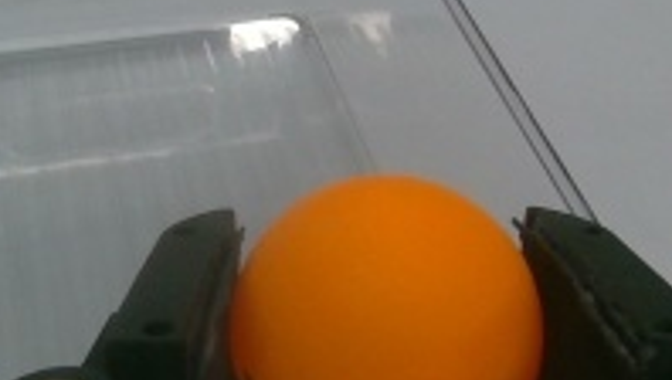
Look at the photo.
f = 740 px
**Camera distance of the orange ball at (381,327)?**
78 mm.

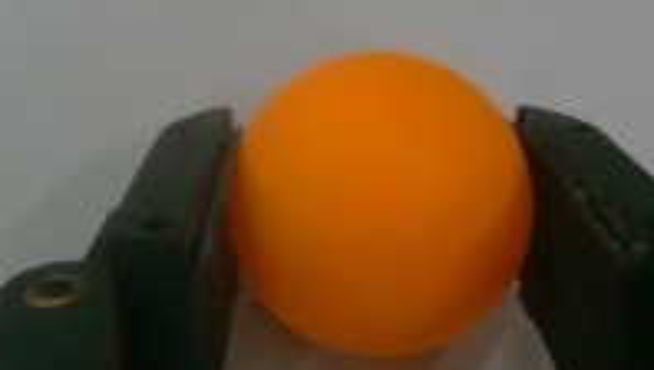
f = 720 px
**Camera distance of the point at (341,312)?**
76 mm.

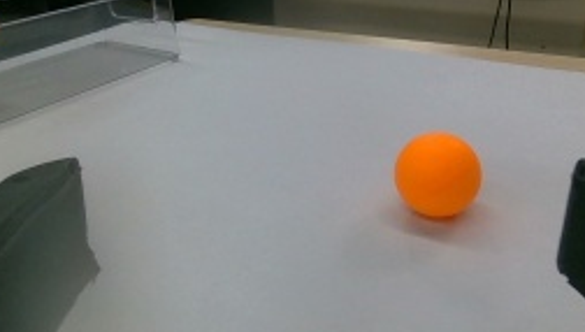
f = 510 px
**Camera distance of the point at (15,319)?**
66 mm.

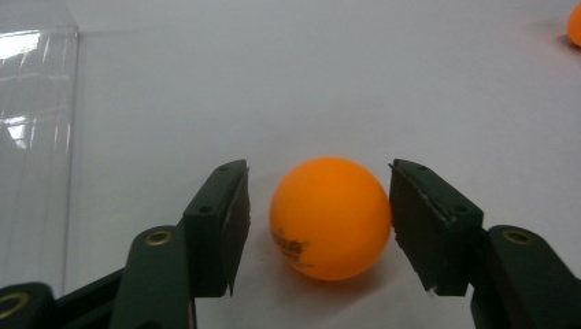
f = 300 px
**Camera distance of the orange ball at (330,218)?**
79 mm.

